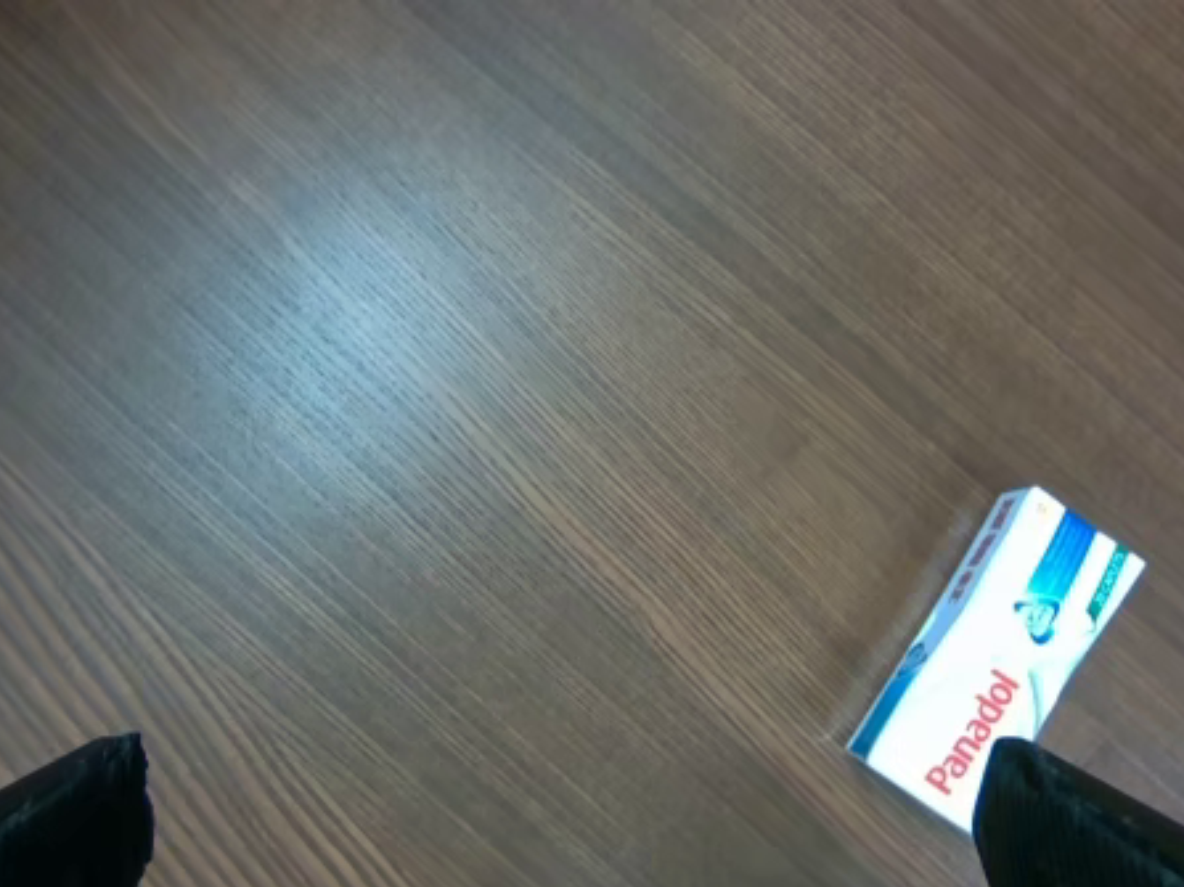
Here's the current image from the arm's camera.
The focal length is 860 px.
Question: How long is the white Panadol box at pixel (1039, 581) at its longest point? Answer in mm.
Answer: 119 mm

